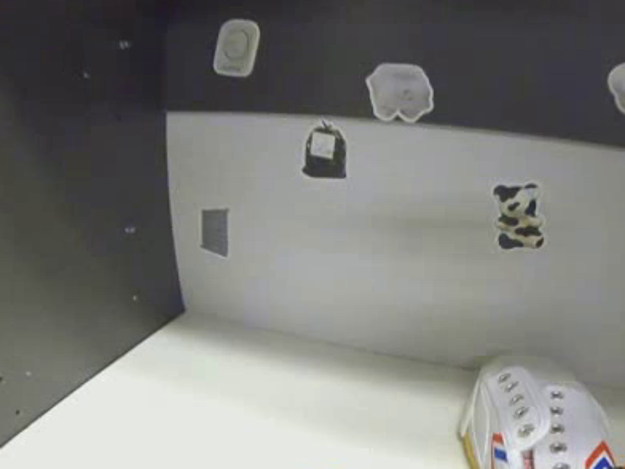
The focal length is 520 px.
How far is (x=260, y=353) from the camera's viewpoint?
407mm

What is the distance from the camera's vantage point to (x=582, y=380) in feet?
1.075

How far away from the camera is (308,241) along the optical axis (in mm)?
389

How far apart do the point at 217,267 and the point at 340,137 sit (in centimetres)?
17.4

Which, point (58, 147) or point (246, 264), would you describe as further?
point (246, 264)

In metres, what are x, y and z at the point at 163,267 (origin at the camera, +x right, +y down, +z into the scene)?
(-0.136, 0.031, 0.444)

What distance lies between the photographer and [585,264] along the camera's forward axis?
298mm

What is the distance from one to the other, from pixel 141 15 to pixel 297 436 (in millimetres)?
361

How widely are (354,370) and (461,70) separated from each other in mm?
256

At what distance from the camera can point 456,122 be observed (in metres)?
0.307

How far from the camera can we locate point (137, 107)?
14.91 inches

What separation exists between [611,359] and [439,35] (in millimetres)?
287

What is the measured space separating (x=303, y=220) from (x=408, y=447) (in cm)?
19.7

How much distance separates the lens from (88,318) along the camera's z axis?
365 millimetres

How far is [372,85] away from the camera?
324mm

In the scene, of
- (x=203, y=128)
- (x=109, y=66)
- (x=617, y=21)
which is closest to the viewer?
(x=617, y=21)

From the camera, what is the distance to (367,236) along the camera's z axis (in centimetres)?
36.4

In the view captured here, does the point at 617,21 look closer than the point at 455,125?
Yes

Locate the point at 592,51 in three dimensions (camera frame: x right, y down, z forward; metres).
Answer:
(0.159, -0.129, 0.253)

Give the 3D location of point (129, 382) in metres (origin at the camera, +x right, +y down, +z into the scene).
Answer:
(-0.152, 0.125, 0.370)

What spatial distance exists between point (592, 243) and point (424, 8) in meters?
0.207

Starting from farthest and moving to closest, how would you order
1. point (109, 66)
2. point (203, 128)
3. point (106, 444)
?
1. point (203, 128)
2. point (109, 66)
3. point (106, 444)

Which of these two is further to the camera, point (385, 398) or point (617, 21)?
point (385, 398)
